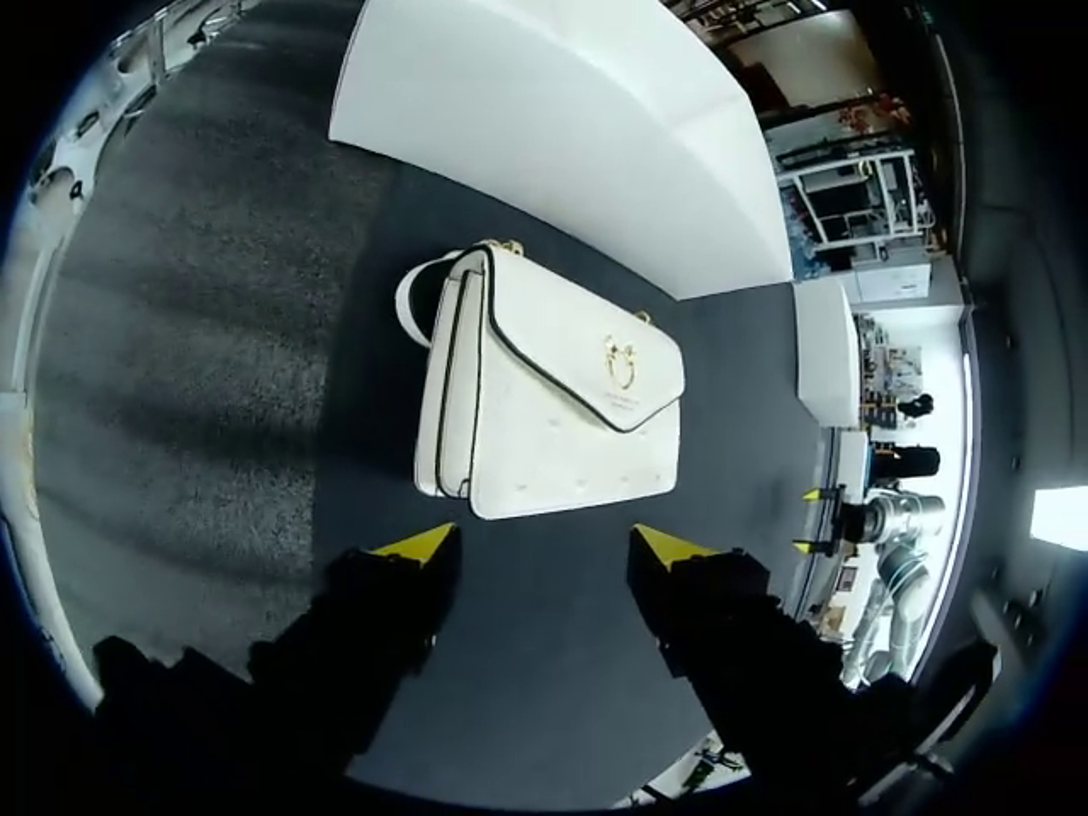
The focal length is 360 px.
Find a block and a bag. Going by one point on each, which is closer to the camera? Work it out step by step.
Block: at (560, 121), depth ≈ 15.9 cm
Bag: at (553, 400), depth ≈ 18.7 cm
Comparison: 15.9 < 18.7
Answer: block
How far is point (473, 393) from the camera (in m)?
0.164
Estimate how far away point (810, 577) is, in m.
1.092
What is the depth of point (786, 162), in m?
2.170
